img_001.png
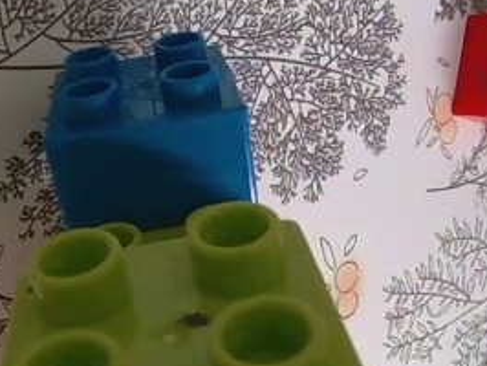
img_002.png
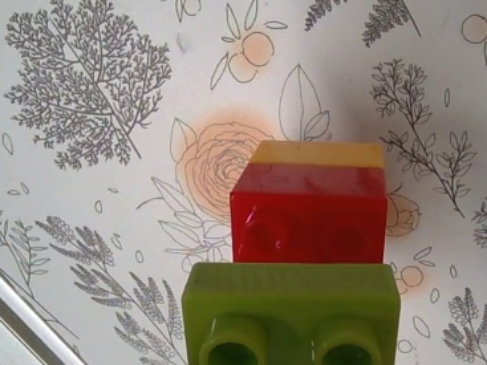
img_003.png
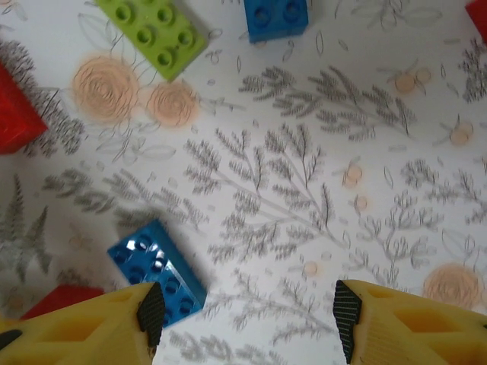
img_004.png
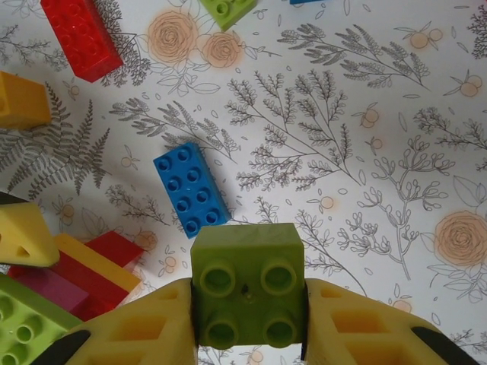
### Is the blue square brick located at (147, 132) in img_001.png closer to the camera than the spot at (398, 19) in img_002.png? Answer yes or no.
yes

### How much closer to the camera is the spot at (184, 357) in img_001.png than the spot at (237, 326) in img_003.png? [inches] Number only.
5.4

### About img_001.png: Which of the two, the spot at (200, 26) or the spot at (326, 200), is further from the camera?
spot at (326, 200)

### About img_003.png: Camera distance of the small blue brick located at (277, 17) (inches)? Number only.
6.0

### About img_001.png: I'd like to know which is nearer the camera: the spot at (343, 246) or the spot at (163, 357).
spot at (163, 357)

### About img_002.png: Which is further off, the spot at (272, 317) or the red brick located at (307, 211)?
red brick located at (307, 211)

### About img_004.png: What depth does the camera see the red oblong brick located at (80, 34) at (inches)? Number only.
8.4

